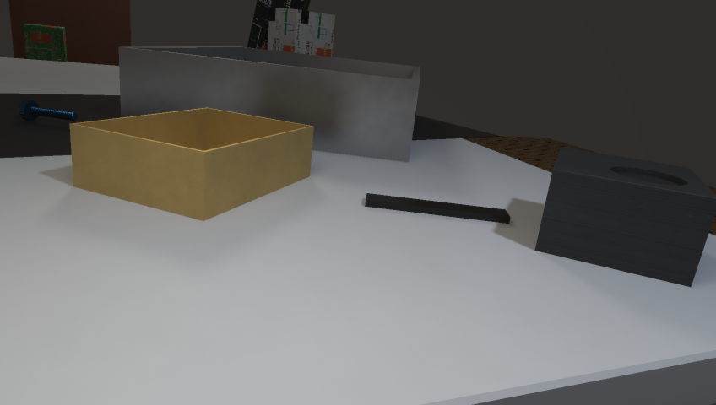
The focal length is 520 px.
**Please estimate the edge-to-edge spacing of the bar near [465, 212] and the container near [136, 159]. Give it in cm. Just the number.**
5.9

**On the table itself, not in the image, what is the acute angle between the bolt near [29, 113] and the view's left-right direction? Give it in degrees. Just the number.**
12

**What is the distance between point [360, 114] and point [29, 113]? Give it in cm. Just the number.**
31.5

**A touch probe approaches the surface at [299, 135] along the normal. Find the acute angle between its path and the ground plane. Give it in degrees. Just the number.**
0

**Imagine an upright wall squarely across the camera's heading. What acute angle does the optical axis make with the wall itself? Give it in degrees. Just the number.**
73

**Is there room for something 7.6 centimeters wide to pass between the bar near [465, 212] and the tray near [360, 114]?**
Yes

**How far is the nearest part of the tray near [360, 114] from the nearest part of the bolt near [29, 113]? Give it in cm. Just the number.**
3.9

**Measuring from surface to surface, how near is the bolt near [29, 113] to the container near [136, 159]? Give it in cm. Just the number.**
14.7

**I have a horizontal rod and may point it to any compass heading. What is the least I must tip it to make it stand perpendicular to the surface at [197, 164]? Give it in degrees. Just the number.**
0

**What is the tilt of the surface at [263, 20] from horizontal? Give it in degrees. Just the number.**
89

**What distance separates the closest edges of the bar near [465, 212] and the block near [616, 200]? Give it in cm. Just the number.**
2.0

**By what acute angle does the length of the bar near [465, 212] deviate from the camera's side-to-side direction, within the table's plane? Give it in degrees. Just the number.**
4

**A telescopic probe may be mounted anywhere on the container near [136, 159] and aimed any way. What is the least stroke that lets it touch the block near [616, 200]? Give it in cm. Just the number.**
17.7

